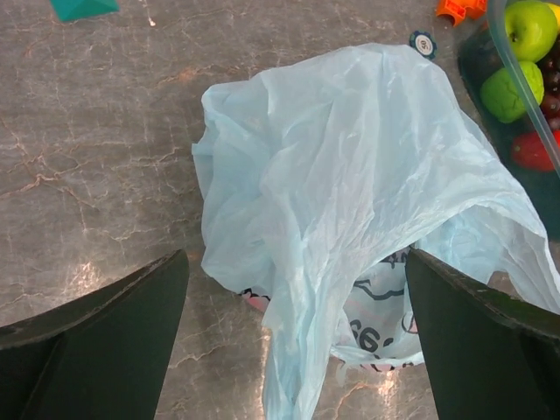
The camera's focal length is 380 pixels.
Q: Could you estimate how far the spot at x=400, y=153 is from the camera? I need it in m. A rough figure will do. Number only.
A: 0.26
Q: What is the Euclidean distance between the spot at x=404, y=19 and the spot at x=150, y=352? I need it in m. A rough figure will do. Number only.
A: 0.48
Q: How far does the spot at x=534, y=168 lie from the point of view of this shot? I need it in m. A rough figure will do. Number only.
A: 0.46
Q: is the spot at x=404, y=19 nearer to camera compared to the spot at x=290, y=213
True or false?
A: False.
